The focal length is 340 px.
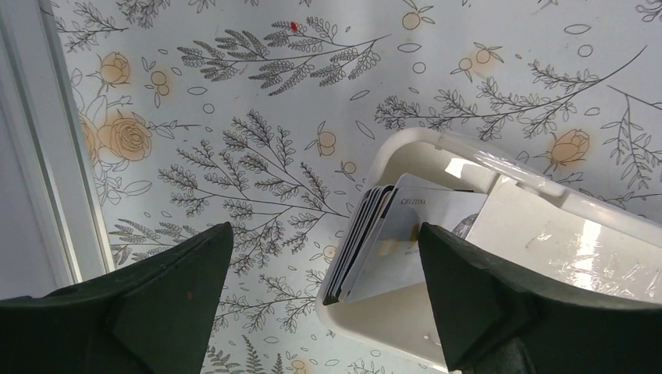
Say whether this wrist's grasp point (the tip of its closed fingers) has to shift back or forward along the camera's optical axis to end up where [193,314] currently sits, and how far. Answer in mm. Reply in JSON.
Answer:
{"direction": "back", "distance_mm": 42}

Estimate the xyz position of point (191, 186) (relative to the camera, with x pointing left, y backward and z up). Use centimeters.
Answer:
(8.6, -20.5, 0.3)

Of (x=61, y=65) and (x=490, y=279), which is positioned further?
(x=61, y=65)

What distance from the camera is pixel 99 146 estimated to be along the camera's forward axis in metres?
0.203

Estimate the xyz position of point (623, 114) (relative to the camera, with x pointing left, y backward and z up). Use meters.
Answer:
(-0.147, -0.168, 0.039)

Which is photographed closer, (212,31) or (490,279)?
(490,279)

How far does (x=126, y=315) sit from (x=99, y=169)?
0.174m

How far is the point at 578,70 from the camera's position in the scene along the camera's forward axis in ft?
0.540

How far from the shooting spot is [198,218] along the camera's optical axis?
211mm

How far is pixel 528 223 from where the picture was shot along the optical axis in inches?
7.29

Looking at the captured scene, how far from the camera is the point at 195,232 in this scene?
21.4cm

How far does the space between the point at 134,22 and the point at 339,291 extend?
0.580 feet

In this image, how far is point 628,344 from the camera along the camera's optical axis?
4.9 centimetres

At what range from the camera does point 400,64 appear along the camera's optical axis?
0.172 meters

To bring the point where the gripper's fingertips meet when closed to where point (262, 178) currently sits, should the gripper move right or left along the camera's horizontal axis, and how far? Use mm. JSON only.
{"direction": "left", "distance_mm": 39}

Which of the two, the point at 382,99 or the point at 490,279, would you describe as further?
the point at 382,99

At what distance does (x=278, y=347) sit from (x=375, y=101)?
17.8cm

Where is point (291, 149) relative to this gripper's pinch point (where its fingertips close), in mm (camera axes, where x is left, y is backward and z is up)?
(21, -42, 42)

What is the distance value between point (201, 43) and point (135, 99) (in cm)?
5.2

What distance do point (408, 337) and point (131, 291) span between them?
0.416ft

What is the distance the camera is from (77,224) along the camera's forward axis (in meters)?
0.240

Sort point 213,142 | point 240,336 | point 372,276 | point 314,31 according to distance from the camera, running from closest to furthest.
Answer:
point 372,276 → point 314,31 → point 213,142 → point 240,336

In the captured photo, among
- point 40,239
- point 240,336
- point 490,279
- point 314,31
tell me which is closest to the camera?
point 490,279

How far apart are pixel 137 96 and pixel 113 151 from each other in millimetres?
39

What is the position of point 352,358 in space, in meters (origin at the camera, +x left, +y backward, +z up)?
(-0.014, -0.231, -0.117)

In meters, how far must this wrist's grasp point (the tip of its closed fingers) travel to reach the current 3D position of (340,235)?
0.056

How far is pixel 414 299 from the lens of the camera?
7.28 inches
